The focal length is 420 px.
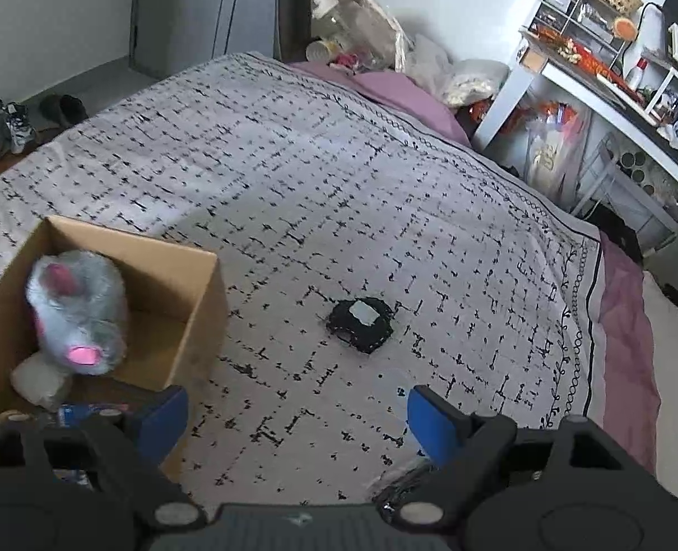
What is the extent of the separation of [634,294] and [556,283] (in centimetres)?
19.7

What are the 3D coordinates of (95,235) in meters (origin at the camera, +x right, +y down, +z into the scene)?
(-0.178, -0.031, 0.269)

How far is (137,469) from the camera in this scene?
66 mm

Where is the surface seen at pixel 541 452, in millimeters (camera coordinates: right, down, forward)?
(50, 41, 85)

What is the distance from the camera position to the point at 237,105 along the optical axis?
57.6cm

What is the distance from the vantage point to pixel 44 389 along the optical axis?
0.784ft

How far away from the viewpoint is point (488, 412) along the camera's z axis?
0.365 m

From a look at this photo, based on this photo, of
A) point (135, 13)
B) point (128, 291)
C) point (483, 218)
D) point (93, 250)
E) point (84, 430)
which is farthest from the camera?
point (135, 13)

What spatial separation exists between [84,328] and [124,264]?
0.067 meters

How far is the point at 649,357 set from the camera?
0.460 metres

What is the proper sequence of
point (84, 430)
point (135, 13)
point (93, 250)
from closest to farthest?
point (84, 430) < point (93, 250) < point (135, 13)

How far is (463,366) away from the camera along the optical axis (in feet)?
1.261

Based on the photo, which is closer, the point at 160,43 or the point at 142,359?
the point at 142,359

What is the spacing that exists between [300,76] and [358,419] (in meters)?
0.603

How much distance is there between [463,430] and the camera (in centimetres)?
10.5

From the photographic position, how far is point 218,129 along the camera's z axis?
53.4 centimetres

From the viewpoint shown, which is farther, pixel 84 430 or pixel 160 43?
pixel 160 43

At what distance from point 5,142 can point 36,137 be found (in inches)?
4.90

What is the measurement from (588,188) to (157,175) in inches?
44.56

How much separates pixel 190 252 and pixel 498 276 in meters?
0.368

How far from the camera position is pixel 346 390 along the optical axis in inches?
13.16

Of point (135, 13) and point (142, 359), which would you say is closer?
point (142, 359)

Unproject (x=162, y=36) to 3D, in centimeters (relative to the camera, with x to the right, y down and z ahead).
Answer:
(-66.4, -94.9, 133.0)
